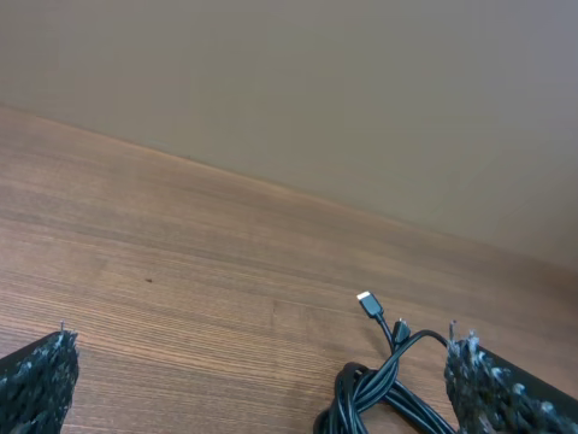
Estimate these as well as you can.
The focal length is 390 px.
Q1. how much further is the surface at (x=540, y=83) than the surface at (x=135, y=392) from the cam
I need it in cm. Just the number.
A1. 34.2

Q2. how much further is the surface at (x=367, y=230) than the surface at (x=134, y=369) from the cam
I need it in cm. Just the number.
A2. 34.2

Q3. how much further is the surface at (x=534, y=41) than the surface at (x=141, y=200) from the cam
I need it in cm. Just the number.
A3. 10.9

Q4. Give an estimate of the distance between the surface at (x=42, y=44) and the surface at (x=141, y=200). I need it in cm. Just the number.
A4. 27.0

